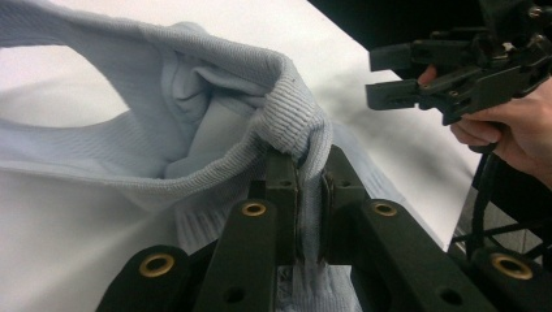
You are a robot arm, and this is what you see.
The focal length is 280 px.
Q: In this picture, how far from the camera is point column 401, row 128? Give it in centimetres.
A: 35.3 centimetres
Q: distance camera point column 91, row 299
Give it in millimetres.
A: 153 millimetres
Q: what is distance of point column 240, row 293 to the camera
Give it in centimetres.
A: 4.9 centimetres
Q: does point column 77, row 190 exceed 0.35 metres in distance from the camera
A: nope
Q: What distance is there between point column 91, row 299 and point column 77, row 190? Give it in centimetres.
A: 6.8 centimetres
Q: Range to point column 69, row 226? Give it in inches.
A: 6.6 inches
